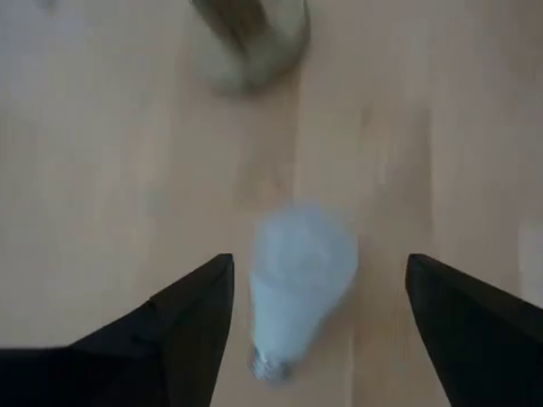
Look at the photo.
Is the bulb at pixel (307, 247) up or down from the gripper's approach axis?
Down.
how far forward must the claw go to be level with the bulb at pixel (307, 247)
About 0.074 meters.
